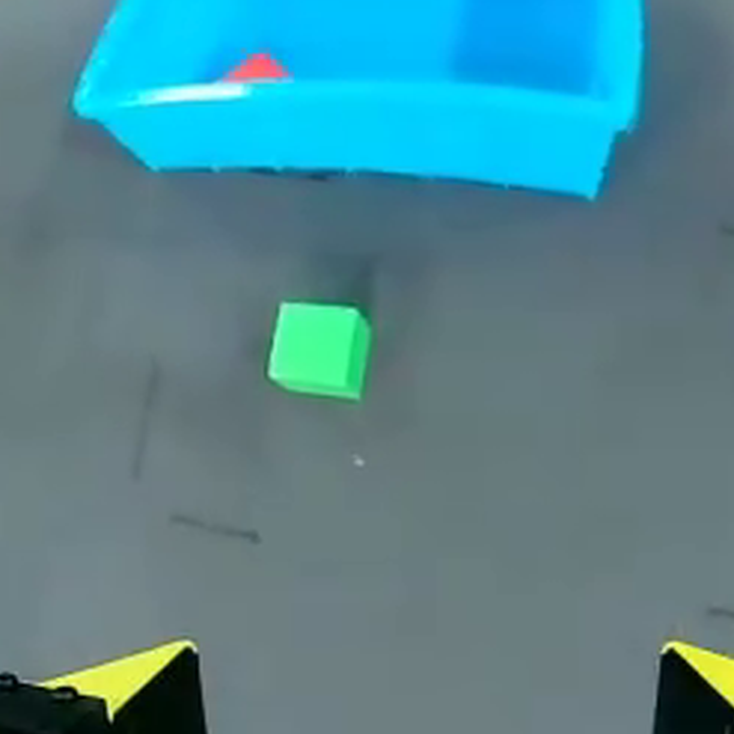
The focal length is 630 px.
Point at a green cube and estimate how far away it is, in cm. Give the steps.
Location: (322, 340)
Endpoints: (313, 394), (327, 306)
Size in the image = √((327 − 313)² + (394 − 306)²) = 89 px
Real size ≈ 3.3 cm
Distance from the camera = focal length × real size / size in the image = 630 × 3.3 / 89 = 23.4 cm
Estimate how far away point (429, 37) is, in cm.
26.7
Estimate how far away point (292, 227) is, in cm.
26.4
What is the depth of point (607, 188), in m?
0.25
